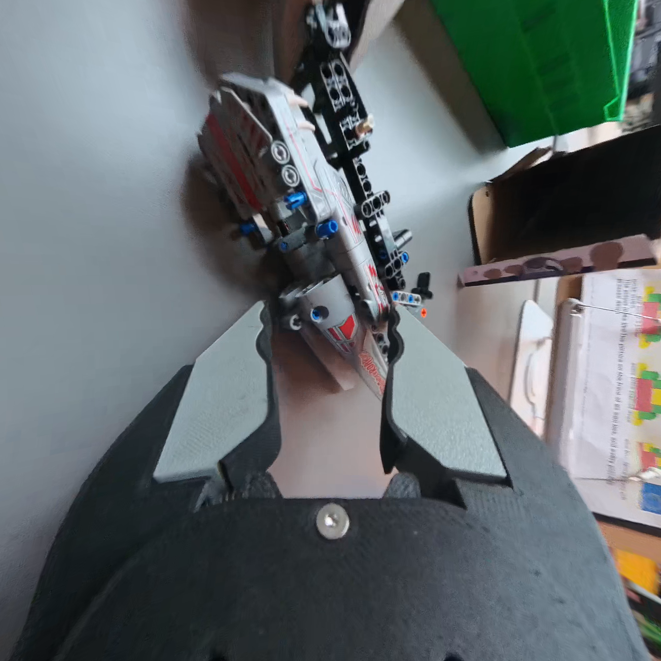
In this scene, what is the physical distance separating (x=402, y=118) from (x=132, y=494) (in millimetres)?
289

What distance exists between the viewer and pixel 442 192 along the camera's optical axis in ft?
0.893

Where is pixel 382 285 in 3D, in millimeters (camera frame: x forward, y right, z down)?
(147, 27, -24)

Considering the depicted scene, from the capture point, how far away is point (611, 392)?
31.9 centimetres

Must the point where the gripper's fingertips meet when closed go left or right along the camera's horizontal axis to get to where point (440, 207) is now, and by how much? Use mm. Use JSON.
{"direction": "right", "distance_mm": 108}

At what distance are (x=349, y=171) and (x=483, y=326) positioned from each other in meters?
0.285

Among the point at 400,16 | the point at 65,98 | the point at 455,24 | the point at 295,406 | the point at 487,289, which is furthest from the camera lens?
the point at 487,289

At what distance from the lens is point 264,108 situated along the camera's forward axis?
104mm

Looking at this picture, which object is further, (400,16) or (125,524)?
(400,16)

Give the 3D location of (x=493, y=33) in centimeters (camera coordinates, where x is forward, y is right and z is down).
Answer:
(24.9, 14.6, -26.6)

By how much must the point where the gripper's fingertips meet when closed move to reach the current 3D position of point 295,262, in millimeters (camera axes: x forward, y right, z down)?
(-12, -17, -20)

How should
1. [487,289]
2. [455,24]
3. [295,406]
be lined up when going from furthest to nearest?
[487,289] → [455,24] → [295,406]

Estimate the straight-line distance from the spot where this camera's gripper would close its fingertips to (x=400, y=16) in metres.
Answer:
0.252

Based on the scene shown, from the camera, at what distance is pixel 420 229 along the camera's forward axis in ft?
0.832

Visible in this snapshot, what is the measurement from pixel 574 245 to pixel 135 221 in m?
0.374

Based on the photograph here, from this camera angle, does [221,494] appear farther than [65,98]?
No

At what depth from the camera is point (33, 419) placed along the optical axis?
0.105 metres

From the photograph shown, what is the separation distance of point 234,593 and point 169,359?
0.372 ft

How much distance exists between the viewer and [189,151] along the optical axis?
13.3cm

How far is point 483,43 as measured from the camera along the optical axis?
0.847 ft

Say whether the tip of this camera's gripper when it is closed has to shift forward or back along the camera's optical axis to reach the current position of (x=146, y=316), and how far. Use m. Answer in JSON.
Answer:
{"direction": "back", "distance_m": 0.027}

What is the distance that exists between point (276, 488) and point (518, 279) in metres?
0.296

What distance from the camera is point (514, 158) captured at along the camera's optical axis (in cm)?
38.1

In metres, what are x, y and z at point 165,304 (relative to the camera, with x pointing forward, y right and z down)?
(0.130, -0.077, -0.012)

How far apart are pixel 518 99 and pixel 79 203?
40.7 centimetres

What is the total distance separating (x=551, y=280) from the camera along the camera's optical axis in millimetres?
515

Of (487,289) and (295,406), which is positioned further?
(487,289)
